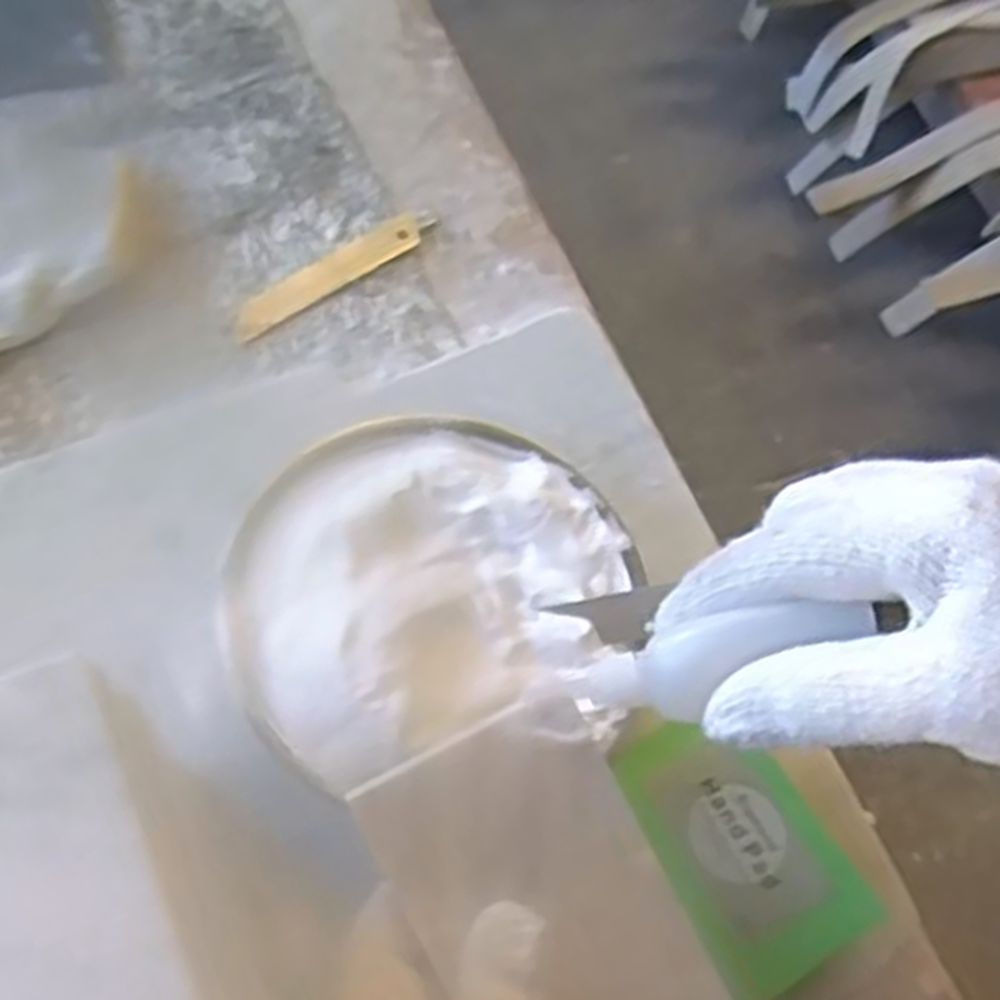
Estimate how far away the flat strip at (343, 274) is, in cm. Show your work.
Edges: (235, 328), (432, 216)
Real span ≈ 9.9 cm
Span in pixels = √((432 − 235)² + (328 − 216)²) = 227 px
Focal length ≈ 1140 px
Distance from the camera = focal length × real span / span in pixels = 1140 × 9.9 / 227 = 49.7 cm
